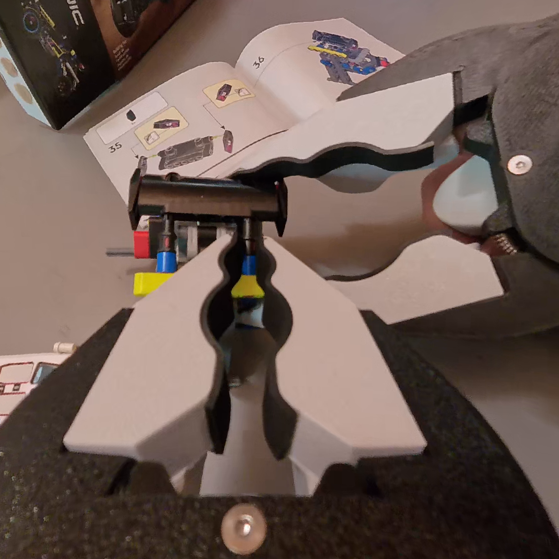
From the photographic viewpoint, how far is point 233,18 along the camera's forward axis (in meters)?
0.35

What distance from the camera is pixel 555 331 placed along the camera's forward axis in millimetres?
202

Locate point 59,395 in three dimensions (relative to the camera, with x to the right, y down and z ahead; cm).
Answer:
(-4.4, 2.3, 6.9)

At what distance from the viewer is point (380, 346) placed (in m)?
0.09

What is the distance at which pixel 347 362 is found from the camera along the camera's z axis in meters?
0.08

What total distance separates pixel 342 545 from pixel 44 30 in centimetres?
30.4

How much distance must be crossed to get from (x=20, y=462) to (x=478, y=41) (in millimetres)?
169

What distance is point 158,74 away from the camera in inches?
11.86

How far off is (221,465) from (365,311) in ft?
0.36

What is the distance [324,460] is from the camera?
6.8cm

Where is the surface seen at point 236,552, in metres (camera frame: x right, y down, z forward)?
(-0.006, 0.036, 0.048)

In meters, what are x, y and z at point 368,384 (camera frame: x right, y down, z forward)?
(0.018, 0.022, 0.078)

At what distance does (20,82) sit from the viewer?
22.9 centimetres

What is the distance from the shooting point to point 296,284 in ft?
0.35

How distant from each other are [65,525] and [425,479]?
0.06 m

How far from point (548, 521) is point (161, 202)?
0.450 feet

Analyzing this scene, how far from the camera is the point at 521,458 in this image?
0.17 meters
